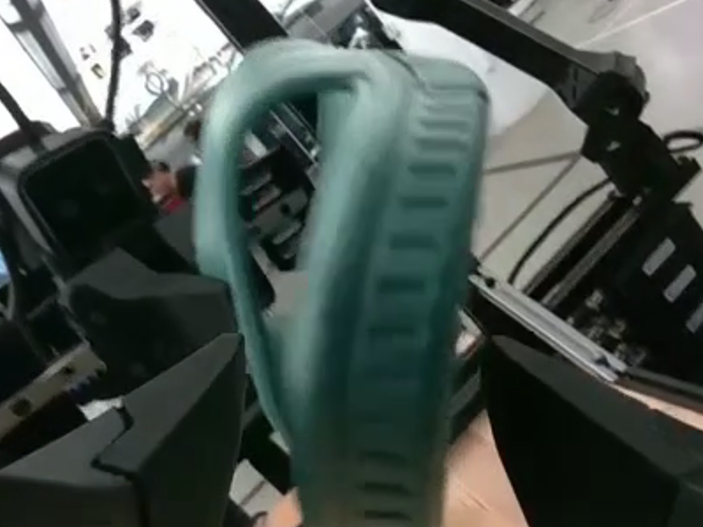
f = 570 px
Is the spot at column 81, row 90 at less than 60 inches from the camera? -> no
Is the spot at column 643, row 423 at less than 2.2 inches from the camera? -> no
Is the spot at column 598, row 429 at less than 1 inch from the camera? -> no
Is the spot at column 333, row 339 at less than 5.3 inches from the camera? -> yes
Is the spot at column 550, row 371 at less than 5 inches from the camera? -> yes
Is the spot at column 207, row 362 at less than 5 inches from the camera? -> yes
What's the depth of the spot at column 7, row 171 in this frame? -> about 9.6 inches
